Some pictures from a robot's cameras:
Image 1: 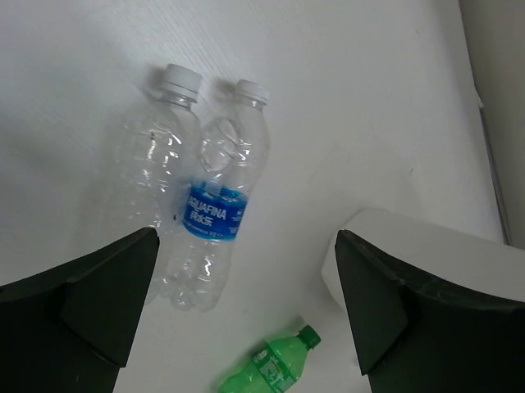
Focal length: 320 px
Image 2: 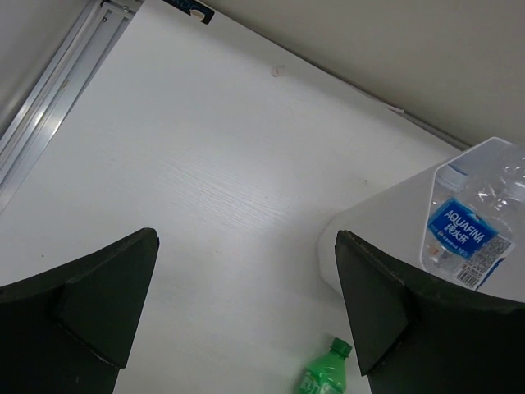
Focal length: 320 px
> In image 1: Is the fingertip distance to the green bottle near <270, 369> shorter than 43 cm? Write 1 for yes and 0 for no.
1
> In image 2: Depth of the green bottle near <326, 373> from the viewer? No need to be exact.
About 47 cm
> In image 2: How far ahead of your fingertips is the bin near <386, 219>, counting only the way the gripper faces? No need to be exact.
About 13 cm
